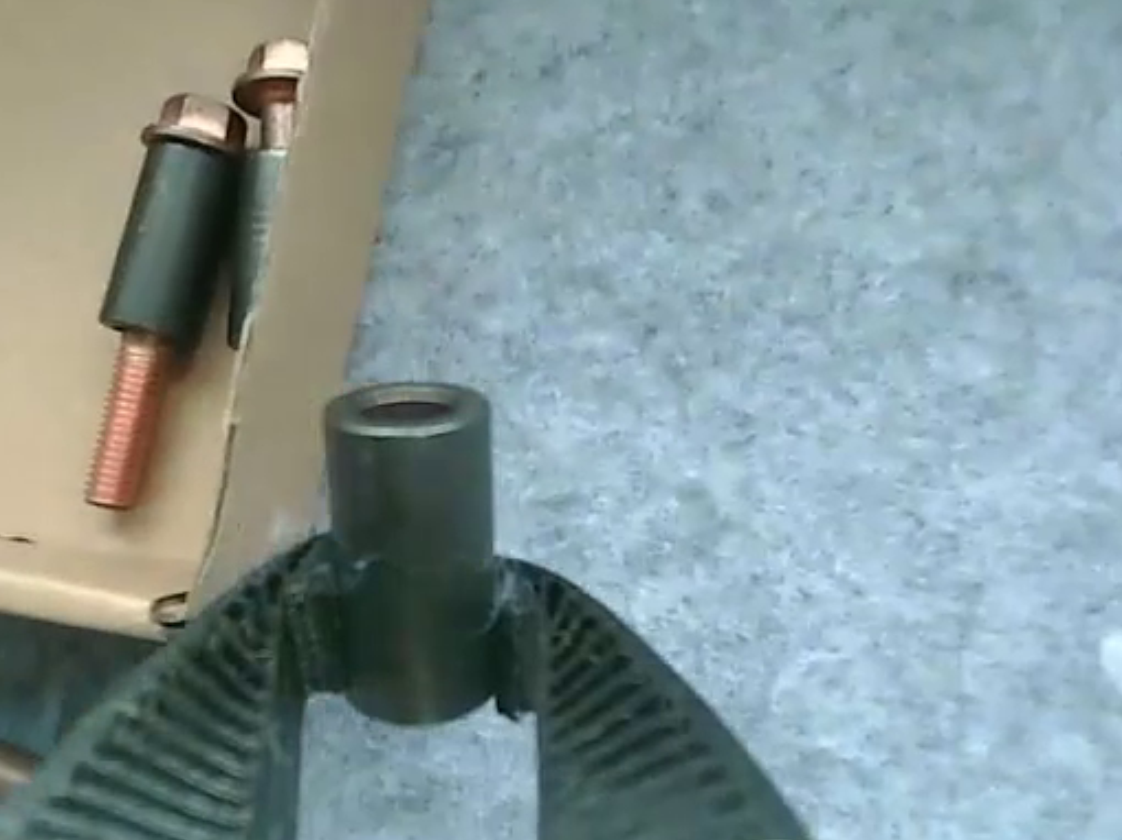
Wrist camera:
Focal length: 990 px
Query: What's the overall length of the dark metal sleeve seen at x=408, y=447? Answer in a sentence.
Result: A ruler laid along the dark metal sleeve seen at x=408, y=447 would read about 3.6 cm.
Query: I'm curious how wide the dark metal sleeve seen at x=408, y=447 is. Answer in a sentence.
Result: Side to side, the width of the dark metal sleeve seen at x=408, y=447 is about 1.6 cm.
